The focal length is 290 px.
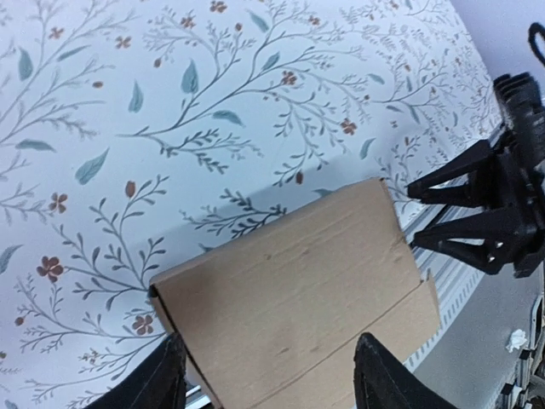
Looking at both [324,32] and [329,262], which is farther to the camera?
[324,32]

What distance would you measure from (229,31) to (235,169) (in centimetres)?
12.6

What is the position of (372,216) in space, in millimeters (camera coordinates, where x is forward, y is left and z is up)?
(199, -74, -11)

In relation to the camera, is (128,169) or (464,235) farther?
(128,169)

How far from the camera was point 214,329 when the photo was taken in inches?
5.82

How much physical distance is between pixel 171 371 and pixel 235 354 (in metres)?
0.079

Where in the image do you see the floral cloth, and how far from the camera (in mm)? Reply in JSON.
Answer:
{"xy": [255, 85], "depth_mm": 231}

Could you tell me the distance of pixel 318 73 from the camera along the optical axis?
259 millimetres

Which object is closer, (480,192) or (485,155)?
(485,155)

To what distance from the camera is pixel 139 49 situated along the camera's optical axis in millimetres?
193

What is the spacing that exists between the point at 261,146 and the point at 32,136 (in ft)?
0.587

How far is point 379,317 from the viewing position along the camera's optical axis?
0.184 m

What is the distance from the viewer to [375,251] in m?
0.194

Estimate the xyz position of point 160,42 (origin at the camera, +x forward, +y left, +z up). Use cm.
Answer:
(20.1, 8.9, 12.8)

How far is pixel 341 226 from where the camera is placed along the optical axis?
189 millimetres

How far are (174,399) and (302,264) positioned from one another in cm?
11.2

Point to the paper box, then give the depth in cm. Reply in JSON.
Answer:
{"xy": [289, 281], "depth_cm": 16.8}

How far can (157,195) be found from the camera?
0.633 feet

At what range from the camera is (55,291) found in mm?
157
